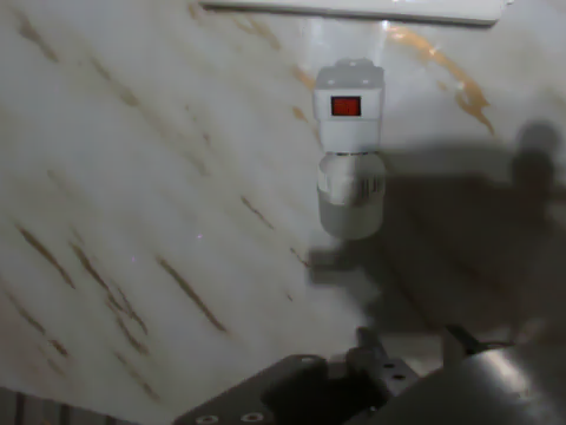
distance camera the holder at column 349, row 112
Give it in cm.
32.9 cm.
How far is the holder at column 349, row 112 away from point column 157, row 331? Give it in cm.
27.0 cm.
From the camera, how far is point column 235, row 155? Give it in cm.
42.4 cm.
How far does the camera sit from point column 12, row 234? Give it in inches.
18.8 in.
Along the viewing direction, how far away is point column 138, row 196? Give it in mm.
448 mm.
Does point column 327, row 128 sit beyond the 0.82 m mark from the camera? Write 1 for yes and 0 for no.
0
